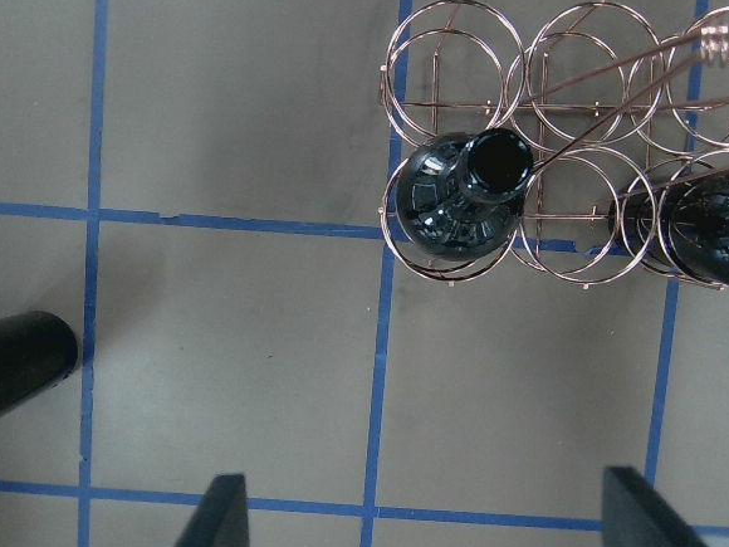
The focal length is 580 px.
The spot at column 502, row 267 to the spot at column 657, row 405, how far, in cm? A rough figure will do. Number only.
18

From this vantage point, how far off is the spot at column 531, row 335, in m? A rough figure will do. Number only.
0.48

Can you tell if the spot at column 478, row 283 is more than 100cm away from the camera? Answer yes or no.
no

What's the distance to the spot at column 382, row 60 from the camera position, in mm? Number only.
464

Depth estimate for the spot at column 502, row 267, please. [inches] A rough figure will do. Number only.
19

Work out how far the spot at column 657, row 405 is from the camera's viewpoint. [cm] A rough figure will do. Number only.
49

